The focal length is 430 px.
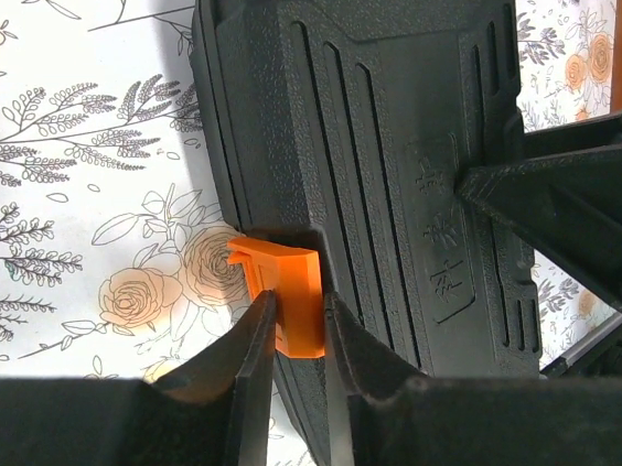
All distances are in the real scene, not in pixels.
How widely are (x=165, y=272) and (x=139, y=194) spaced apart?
1.39 inches

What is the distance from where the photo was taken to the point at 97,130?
16.8 cm

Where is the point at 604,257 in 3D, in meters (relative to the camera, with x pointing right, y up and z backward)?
(0.115, -0.009, -0.165)

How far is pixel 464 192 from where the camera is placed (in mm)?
181

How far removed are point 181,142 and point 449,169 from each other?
114mm

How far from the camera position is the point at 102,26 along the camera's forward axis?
0.165 m

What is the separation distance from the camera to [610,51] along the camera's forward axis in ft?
1.197

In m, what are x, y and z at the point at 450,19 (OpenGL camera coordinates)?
(0.055, 0.085, -0.171)

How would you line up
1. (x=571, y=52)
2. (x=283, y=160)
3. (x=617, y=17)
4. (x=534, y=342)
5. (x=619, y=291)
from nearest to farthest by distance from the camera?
(x=283, y=160) → (x=619, y=291) → (x=534, y=342) → (x=571, y=52) → (x=617, y=17)

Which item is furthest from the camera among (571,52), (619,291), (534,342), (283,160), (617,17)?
(617,17)

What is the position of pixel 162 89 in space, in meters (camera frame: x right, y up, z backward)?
(-0.062, 0.060, -0.179)

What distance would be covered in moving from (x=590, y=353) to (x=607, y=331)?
0.042 metres

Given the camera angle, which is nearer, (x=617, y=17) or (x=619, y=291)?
(x=619, y=291)

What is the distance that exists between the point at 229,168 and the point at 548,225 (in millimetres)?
129

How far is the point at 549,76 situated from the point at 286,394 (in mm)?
298

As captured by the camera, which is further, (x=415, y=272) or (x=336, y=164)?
(x=415, y=272)

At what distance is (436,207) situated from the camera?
179 millimetres

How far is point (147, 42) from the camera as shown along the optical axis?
0.174 m

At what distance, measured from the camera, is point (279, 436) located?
22.7 centimetres

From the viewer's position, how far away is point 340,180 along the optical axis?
0.497ft

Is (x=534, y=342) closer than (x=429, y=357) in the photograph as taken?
No

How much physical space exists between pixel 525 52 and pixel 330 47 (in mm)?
225

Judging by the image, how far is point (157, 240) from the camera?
18.4cm
